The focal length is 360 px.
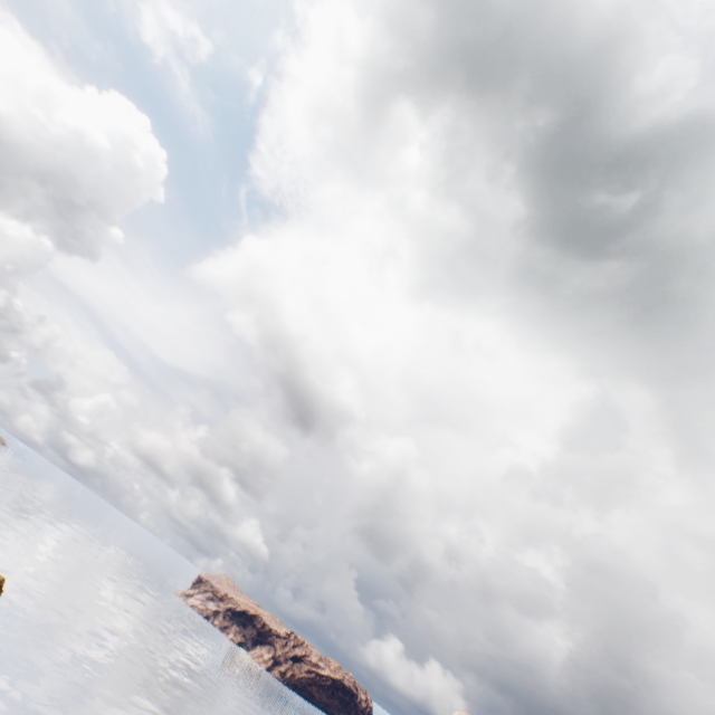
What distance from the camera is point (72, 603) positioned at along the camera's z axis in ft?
245

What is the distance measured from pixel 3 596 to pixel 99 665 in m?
19.6

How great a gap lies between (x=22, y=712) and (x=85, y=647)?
27.0 meters

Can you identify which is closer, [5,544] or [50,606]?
[50,606]

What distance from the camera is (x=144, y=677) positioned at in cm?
6644

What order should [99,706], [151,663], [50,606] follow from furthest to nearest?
1. [151,663]
2. [50,606]
3. [99,706]

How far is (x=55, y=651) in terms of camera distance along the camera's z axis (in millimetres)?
54312

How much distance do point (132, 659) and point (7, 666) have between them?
32947mm

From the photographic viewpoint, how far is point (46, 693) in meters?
44.7

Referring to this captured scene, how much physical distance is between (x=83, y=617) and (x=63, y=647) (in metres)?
18.8

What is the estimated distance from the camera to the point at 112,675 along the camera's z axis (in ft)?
195

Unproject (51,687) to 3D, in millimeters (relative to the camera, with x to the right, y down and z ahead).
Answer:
(-39609, 42796, 46344)

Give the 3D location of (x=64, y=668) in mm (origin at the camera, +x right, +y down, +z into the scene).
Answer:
(-42631, 45229, 51969)

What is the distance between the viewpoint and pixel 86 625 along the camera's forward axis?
70.1 metres

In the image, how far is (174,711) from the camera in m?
62.5

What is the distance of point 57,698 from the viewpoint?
1775 inches

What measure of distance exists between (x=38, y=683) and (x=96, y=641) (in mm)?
25338

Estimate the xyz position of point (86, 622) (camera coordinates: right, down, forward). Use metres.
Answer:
(-53.80, 52.70, 71.00)

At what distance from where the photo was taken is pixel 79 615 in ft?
237

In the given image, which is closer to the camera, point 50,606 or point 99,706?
point 99,706

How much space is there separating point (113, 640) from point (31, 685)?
33.2 m

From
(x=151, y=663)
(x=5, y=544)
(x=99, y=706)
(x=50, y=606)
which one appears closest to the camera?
(x=99, y=706)
